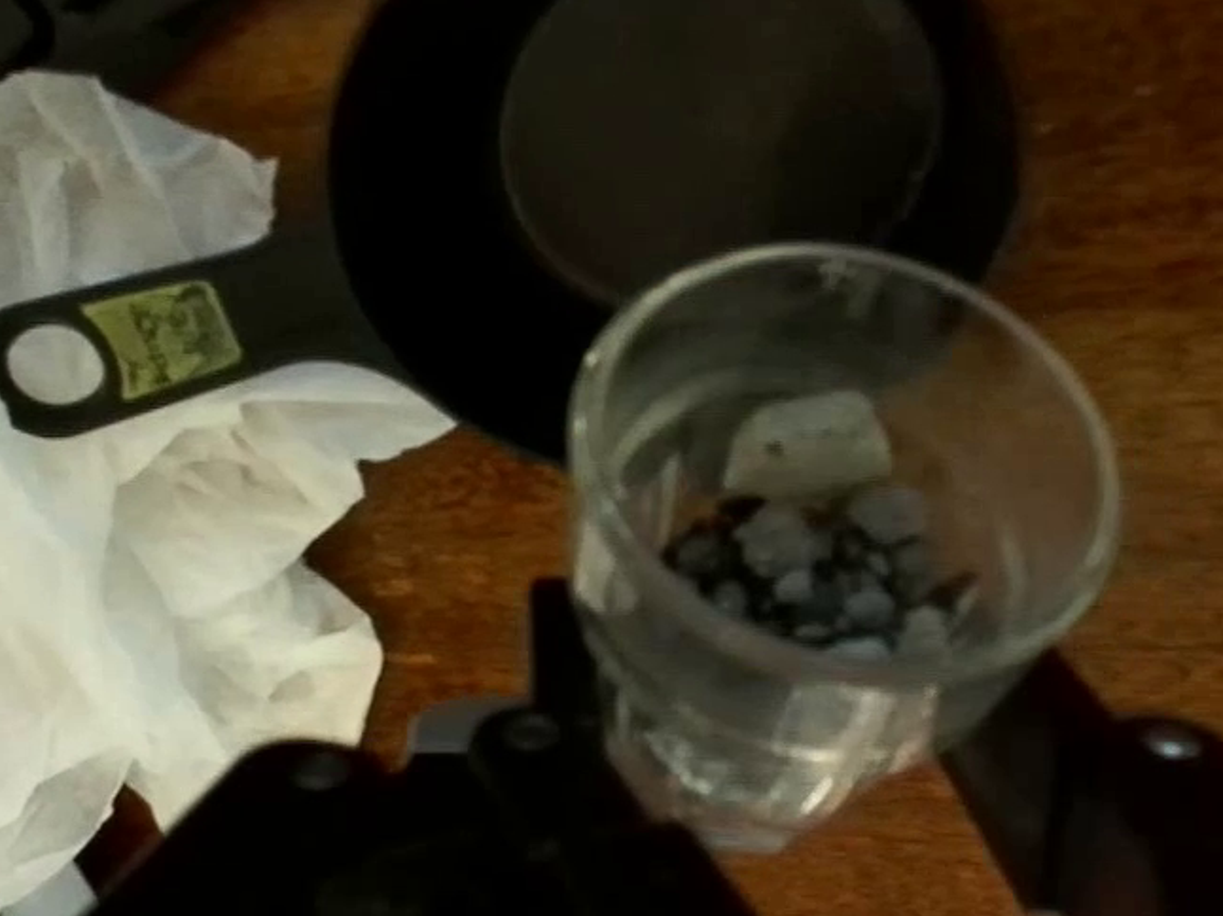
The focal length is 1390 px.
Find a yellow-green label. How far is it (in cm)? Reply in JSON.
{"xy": [165, 322], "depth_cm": 20.6}
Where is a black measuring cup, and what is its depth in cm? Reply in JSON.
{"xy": [678, 76], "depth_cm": 19.8}
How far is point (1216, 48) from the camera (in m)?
0.177
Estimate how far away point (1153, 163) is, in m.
0.185
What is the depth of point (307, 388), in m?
0.227
